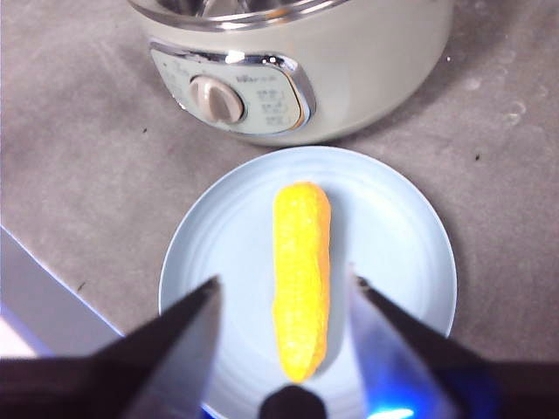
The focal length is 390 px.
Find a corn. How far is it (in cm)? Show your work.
Location: (301, 205)
Opposite edges: (300, 381), (302, 182)
Size in pixels = sqrt((302 - 300)^2 + (381 - 182)^2) = 199 px
Physical size ≈ 12.7 cm
Distance = focal length * physical size / size in pixels = 390 * 12.7 / 199 = 24.9 cm
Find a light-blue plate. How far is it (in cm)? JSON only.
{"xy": [387, 231], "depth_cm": 28.3}
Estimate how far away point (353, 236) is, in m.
0.289
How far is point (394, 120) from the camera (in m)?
0.328
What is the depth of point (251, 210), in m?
0.315
